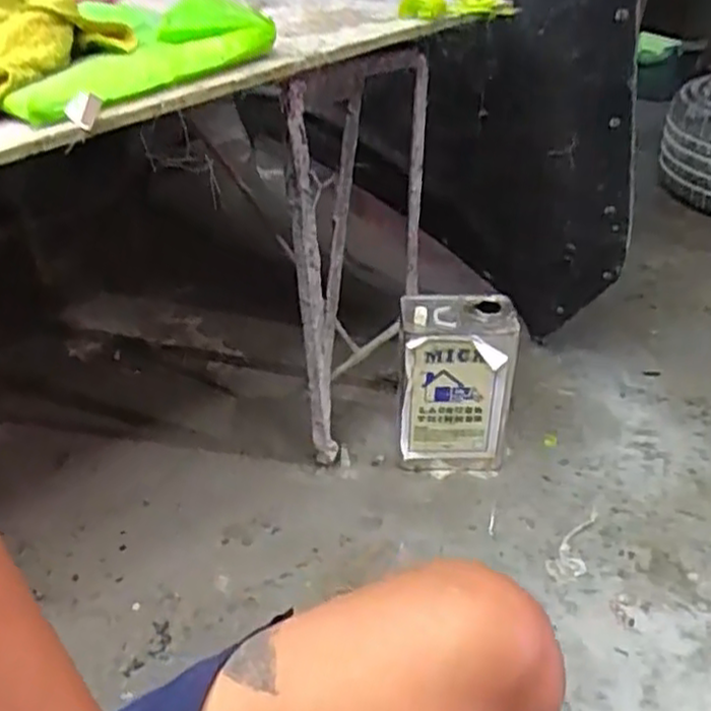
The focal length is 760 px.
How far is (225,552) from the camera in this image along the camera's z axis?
992mm

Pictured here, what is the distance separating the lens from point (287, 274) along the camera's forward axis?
1609mm

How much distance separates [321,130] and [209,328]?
0.646 meters

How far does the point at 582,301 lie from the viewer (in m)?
1.251

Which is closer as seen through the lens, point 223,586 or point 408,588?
point 408,588

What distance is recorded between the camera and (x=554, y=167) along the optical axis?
1.084 m

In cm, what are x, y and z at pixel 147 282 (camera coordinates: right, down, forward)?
(-47.1, -16.5, 171.7)

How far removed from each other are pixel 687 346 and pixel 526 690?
44.73 inches

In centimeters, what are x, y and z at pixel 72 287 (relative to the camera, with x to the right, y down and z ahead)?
(-59.4, -14.2, 158.8)

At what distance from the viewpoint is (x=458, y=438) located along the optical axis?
3.545 feet

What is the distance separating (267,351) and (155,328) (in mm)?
253

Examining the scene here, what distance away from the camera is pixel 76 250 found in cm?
166.7

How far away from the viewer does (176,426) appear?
1.210m

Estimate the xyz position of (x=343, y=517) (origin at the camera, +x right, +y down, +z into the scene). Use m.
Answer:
(-0.016, 0.225, 1.051)

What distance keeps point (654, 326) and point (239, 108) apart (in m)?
1.666

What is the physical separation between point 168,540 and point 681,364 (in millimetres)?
939

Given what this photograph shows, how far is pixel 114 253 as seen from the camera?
1.736 meters

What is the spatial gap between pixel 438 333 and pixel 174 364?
0.572 meters

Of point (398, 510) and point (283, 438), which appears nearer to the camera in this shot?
point (398, 510)

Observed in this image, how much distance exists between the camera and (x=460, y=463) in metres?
1.104

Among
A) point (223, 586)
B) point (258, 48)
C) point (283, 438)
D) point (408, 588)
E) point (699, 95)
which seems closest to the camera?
point (408, 588)

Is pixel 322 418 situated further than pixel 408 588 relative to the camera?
Yes

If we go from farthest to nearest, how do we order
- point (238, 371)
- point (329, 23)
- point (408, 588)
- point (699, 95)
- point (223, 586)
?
point (699, 95) → point (238, 371) → point (329, 23) → point (223, 586) → point (408, 588)
